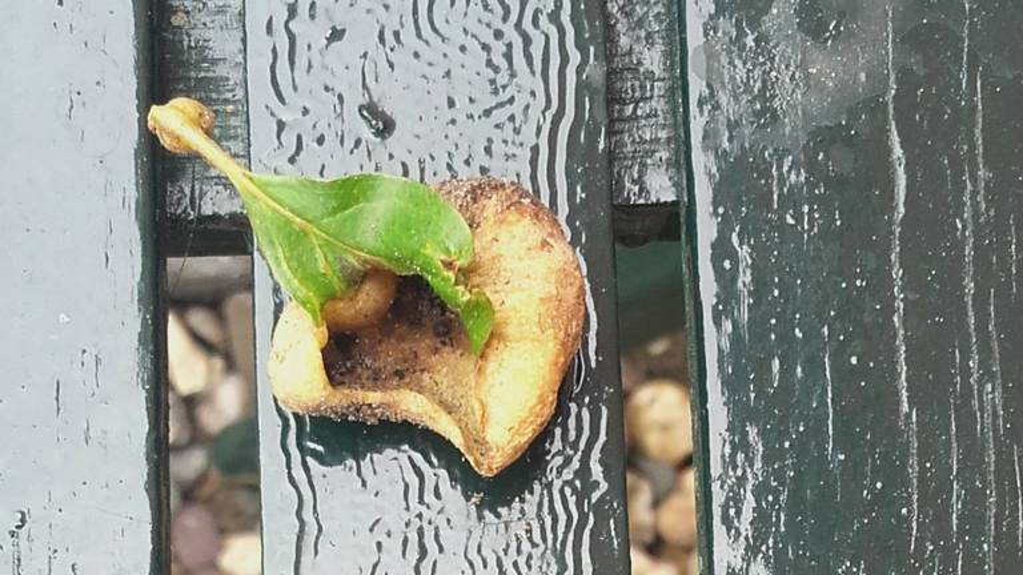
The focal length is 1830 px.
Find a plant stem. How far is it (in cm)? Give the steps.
Pixel: (192, 135)
Opposite edges: (153, 105), (247, 179)
Span in the image = √((247 − 153)² + (179 − 105)²) = 120 px
Physical span ≈ 1.7 cm
Distance from the camera = focal length × physical span / span in the image = 1830 × 1.7 / 120 = 25.9 cm
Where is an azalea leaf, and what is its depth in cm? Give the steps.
Pixel: (341, 226)
Opposite edges: (149, 123), (490, 304)
Span in the image = √((490 − 149)² + (304 − 123)²) = 386 px
Physical span ≈ 5.5 cm
Distance from the camera = focal length × physical span / span in the image = 1830 × 5.5 / 386 = 26.1 cm
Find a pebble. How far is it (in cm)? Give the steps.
Pixel: (240, 333)
Opposite edges: (235, 293), (247, 381)
Span in the image = √((247 − 235)² + (381 − 293)²) = 89 px
Physical span ≈ 2.3 cm
Distance from the camera = focal length × physical span / span in the image = 1830 × 2.3 / 89 = 47.3 cm
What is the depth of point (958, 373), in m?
0.30
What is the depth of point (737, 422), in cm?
30.0
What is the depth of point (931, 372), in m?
0.30
